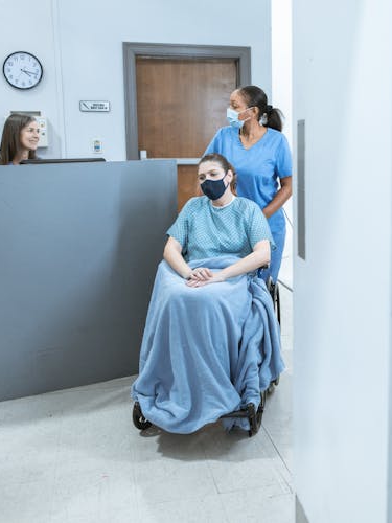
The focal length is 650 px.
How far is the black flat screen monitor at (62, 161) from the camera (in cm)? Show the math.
Edge pixels: (21, 161), (105, 160)
Actual size ~ 34.8 cm
Apparent size = sqrt((105 - 21)**2 + (161 - 160)**2) = 84 px
Depth = focal length * actual size / apparent size = 650 * 34.8 / 84 = 269.3 cm
